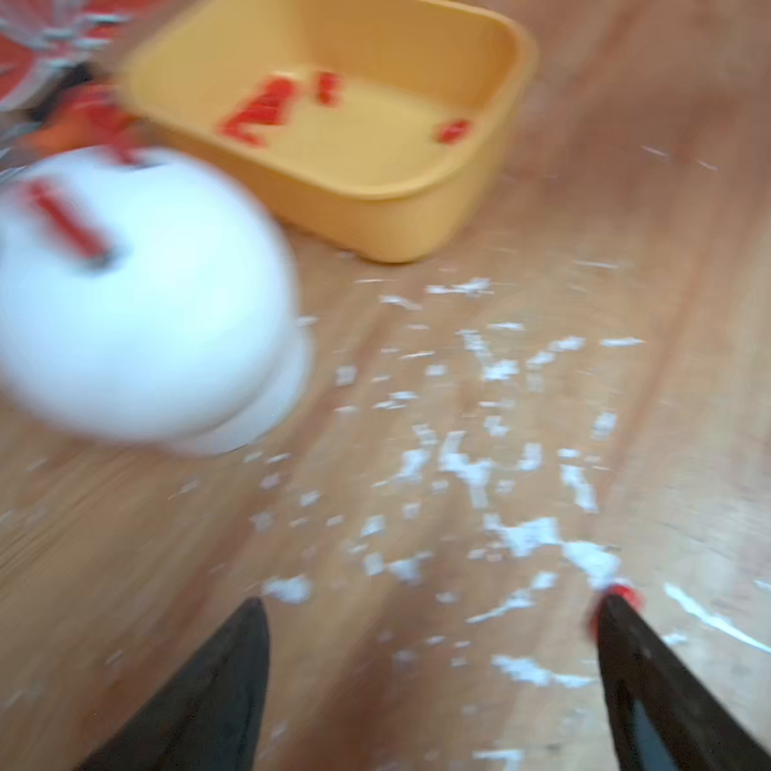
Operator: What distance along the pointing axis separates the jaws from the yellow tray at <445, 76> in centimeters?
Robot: 30 centimetres
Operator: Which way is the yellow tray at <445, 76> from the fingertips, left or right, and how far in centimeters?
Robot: 1 centimetre to the right
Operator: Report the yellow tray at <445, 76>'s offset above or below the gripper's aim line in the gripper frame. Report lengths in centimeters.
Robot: 13 centimetres up
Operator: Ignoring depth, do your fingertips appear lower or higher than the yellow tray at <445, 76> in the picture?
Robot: lower
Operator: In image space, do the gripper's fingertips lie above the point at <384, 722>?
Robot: yes
